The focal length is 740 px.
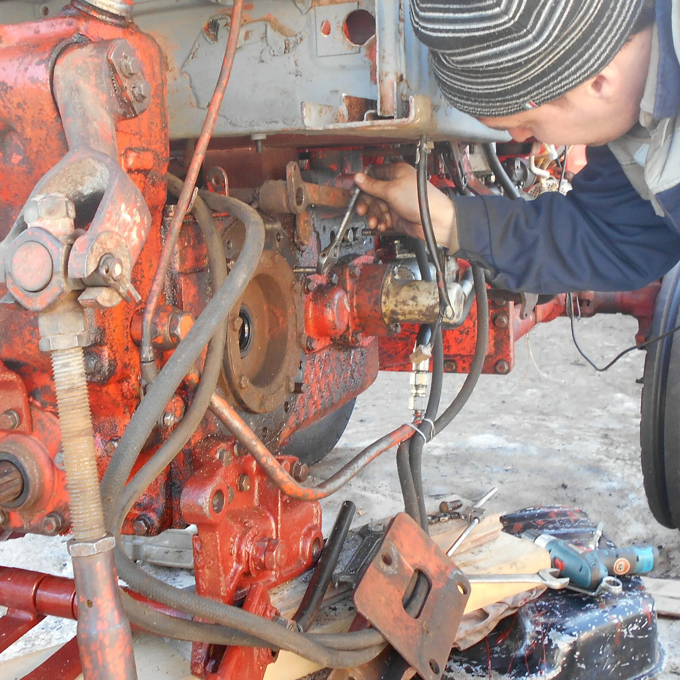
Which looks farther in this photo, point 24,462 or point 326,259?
point 326,259

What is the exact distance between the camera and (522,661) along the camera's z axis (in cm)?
154

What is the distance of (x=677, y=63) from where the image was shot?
3.24 ft

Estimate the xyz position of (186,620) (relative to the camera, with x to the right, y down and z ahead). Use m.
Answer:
(-0.21, 0.38, 1.03)

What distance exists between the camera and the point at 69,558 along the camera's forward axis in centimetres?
253

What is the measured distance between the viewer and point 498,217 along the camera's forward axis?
4.91 feet

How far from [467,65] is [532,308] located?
4.56 ft

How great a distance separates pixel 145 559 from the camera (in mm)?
1836

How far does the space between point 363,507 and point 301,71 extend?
181 cm

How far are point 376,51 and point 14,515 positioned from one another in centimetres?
89

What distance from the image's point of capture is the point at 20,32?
93 cm

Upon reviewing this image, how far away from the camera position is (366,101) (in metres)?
1.22

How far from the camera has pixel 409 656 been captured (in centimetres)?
122

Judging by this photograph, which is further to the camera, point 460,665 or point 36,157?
point 460,665

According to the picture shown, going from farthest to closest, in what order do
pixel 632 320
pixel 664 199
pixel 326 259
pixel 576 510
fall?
pixel 632 320 > pixel 576 510 > pixel 326 259 > pixel 664 199

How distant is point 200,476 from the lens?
44.9 inches

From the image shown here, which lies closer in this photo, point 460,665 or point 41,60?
point 41,60

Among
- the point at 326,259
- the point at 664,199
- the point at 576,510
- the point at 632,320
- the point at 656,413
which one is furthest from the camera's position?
the point at 632,320

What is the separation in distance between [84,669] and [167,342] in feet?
1.33

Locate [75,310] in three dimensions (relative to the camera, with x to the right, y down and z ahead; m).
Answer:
(-0.27, -0.03, 0.75)

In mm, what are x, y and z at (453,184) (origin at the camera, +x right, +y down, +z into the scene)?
(285, -391, 1828)

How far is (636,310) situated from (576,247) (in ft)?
3.72

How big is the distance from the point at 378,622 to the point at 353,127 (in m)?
0.78
